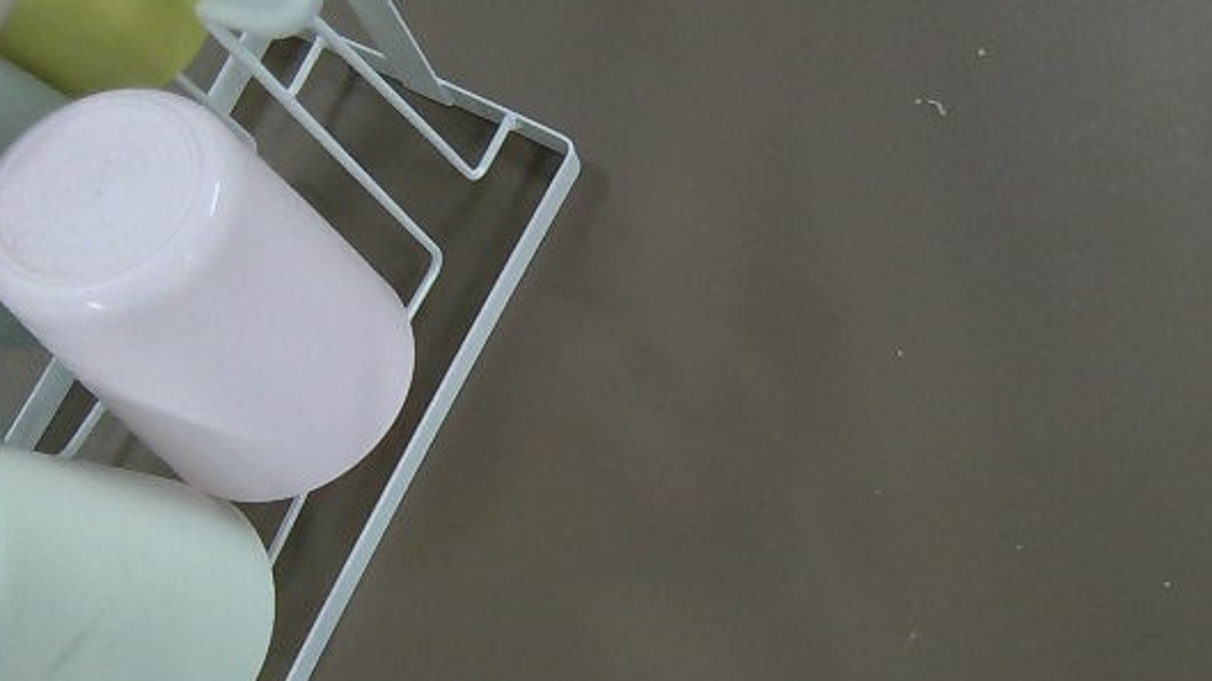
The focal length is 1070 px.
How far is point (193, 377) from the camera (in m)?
0.23
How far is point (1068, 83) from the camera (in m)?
0.38
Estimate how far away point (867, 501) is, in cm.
35.7
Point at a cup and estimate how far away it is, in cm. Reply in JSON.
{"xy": [172, 271], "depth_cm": 21.3}
